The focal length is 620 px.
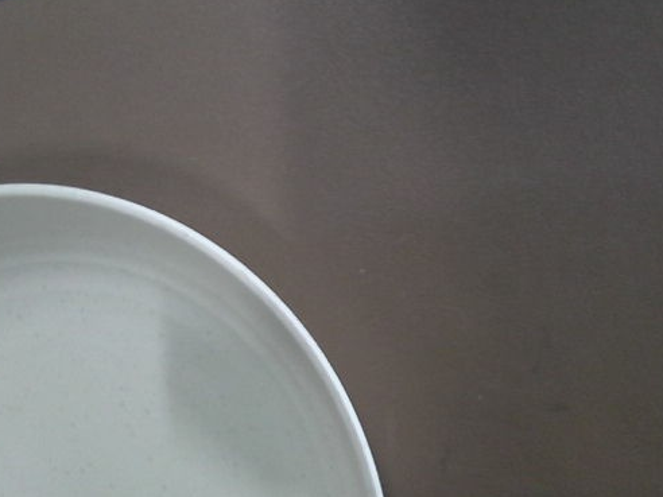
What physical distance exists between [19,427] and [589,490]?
16.3cm

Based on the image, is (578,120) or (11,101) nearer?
(578,120)

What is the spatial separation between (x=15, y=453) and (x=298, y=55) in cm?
14.4

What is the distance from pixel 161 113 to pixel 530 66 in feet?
0.339

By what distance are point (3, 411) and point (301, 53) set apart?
13.8 cm

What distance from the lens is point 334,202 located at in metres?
0.173

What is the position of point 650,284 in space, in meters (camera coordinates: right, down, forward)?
(0.081, 0.009, 0.159)

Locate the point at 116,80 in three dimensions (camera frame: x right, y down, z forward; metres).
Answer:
(-0.063, -0.050, 0.184)

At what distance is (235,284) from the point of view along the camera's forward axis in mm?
164

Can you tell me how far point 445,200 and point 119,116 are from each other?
9.8cm

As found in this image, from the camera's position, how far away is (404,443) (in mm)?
172

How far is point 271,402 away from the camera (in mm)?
170

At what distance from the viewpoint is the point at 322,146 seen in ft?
0.569

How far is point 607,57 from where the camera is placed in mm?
160

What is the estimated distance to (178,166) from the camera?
181 mm

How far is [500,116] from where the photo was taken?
165mm

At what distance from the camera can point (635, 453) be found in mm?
161

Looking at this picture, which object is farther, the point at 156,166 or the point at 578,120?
the point at 156,166

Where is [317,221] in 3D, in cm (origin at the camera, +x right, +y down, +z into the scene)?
(-0.4, -0.8, 17.4)

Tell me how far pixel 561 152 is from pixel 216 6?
10.4 centimetres
